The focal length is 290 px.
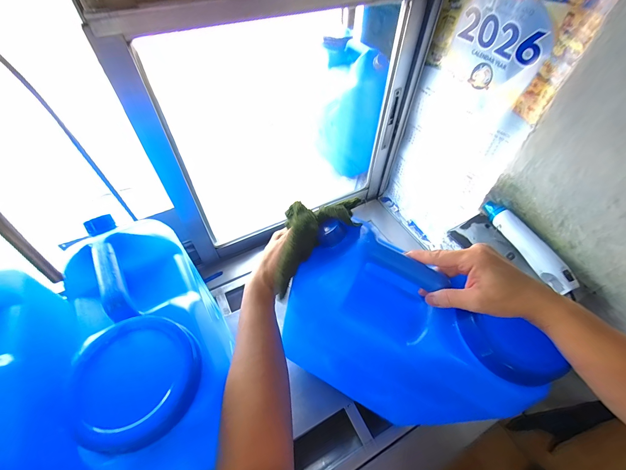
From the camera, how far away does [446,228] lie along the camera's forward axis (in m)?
0.884

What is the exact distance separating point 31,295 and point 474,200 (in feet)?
3.019

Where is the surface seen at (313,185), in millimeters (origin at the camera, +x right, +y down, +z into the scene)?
(3, -215, 1243)

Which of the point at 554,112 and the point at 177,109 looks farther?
the point at 177,109

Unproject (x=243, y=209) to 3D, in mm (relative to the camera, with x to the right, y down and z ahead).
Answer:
(-279, -102, 1149)

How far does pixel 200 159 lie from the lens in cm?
108.4

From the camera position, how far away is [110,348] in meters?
0.296

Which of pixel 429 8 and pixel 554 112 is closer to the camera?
pixel 554 112

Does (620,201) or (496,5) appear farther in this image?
(496,5)

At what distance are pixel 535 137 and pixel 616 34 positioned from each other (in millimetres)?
168

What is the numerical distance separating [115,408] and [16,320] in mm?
271

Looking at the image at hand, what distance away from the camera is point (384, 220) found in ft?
3.456

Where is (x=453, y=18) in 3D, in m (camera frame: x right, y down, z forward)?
(0.310, -0.477, 0.635)

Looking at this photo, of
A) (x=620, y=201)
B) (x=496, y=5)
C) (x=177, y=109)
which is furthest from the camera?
(x=177, y=109)

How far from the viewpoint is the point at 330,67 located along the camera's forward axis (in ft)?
3.240

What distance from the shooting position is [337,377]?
554 millimetres

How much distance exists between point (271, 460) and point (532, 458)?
4.683 ft

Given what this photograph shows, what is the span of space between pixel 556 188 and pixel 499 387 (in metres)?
0.414

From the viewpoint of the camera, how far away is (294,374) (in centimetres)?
68.6

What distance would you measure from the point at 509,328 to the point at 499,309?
0.031 m

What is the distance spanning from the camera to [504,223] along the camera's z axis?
60.9 centimetres

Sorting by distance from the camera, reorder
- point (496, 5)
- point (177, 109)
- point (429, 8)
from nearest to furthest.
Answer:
point (496, 5), point (429, 8), point (177, 109)

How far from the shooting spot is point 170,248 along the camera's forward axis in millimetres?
453
